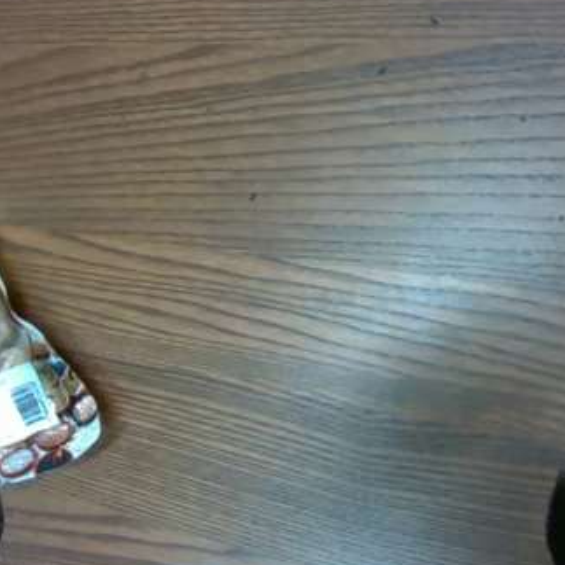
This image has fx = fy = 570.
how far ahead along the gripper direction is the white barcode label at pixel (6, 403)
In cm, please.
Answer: The white barcode label at pixel (6, 403): 19.3 cm.
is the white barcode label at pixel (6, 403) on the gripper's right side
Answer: no
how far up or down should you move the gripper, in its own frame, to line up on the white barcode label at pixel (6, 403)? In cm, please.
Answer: Go 12.4 cm down.
